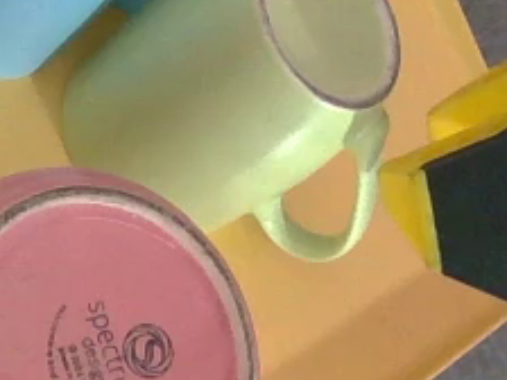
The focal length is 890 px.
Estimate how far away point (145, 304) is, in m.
0.197
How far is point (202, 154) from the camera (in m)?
0.279
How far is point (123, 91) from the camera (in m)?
0.285
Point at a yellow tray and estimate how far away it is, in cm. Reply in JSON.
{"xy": [358, 329], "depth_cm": 39.1}
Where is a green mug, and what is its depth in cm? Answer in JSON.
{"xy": [256, 68], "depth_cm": 25.1}
